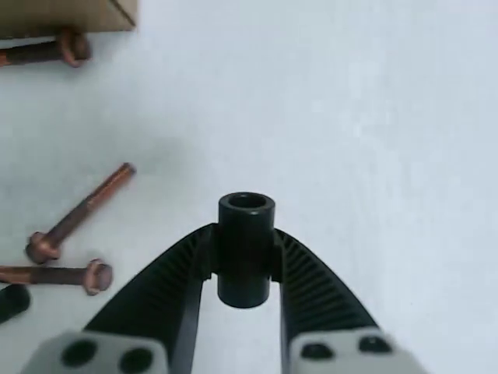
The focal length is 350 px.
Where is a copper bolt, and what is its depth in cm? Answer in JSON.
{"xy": [94, 276], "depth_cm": 19.3}
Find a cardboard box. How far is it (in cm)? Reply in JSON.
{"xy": [25, 19], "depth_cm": 18.4}
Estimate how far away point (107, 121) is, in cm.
20.4
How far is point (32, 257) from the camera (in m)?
0.196
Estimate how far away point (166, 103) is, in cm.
20.1
